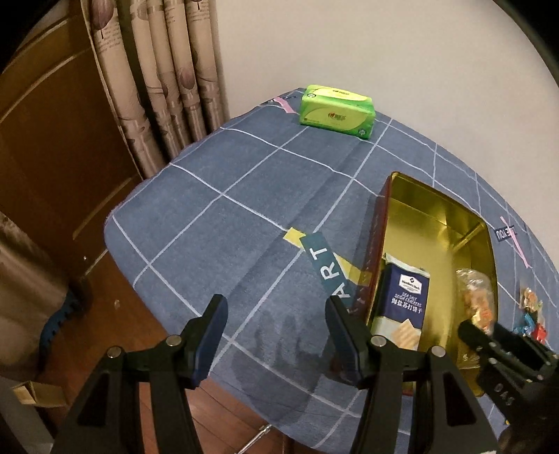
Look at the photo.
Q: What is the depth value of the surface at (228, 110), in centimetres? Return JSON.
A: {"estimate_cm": 74.0}
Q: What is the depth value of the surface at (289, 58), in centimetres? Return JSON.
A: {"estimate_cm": 43.9}
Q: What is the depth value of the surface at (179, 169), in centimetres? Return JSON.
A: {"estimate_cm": 29.2}
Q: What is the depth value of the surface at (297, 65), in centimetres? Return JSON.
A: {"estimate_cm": 44.7}
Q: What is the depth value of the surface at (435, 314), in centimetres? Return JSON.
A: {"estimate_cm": 18.4}
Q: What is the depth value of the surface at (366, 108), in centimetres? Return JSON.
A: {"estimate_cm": 29.5}
